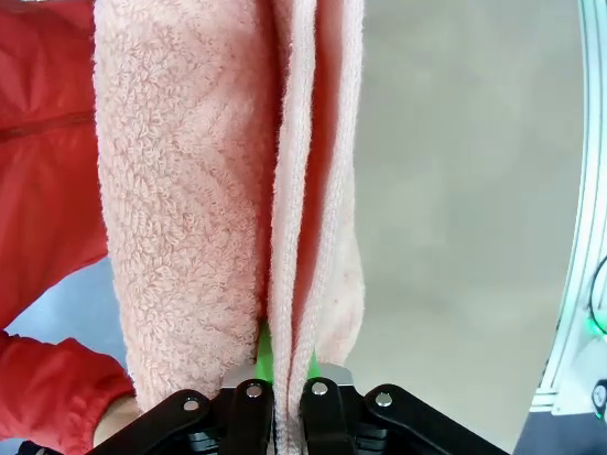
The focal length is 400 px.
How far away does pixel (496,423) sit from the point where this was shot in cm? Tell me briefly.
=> About 54.8 centimetres from the camera.
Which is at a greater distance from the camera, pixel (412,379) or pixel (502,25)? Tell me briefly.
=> Pixel (412,379) is further.
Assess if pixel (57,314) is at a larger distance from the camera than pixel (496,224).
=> yes
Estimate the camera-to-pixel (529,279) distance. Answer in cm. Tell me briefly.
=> Looks like 49.4 centimetres.
